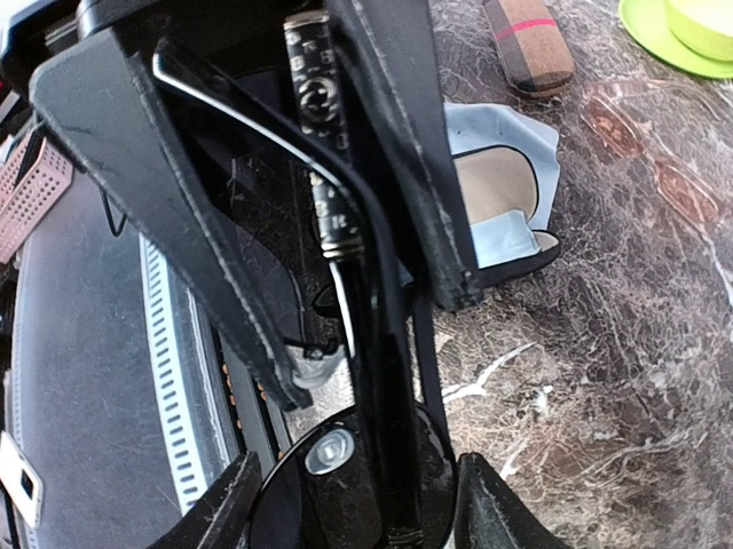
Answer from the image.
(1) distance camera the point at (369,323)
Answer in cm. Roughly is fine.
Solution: Approx. 7 cm.
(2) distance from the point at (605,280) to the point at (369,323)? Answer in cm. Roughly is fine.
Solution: Approx. 23 cm.
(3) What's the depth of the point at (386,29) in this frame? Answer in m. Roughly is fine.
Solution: Approx. 0.06 m.
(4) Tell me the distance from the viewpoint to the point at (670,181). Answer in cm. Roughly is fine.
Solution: Approx. 22 cm.
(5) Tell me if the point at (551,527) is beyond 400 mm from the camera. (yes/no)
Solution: No.
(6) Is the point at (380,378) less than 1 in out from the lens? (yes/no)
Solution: No.
